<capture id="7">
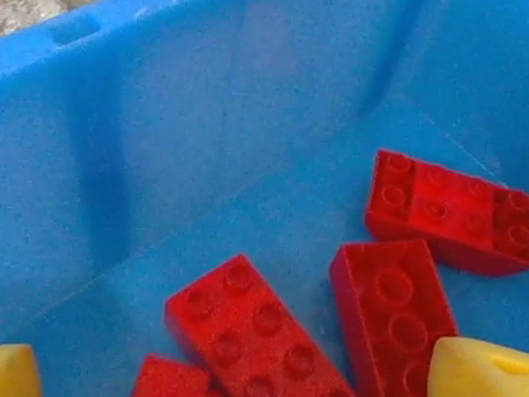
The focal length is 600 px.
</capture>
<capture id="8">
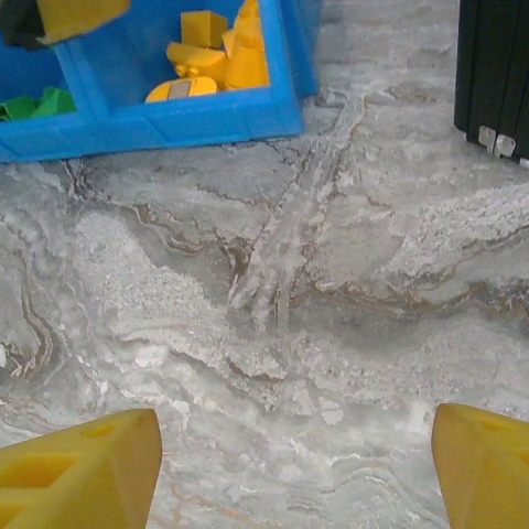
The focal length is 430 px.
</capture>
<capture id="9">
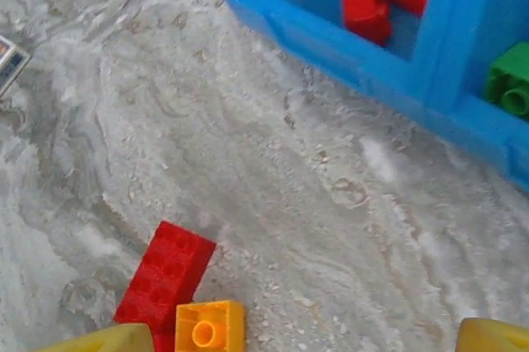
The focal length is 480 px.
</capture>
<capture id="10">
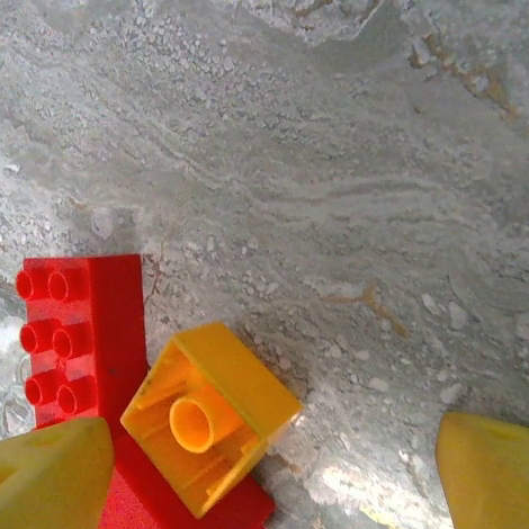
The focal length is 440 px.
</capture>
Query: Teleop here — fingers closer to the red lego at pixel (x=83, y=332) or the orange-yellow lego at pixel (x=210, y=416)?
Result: the orange-yellow lego
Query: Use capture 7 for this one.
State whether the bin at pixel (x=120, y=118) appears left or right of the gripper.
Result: left
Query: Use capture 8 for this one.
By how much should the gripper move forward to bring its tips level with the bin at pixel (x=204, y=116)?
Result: 0.249 m
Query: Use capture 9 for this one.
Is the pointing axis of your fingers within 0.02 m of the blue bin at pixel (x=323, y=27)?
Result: no
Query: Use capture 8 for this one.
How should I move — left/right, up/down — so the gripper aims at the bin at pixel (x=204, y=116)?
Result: left 0.062 m / up 0.038 m
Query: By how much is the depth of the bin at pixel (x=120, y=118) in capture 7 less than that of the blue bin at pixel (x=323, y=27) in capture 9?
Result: 0.100 m
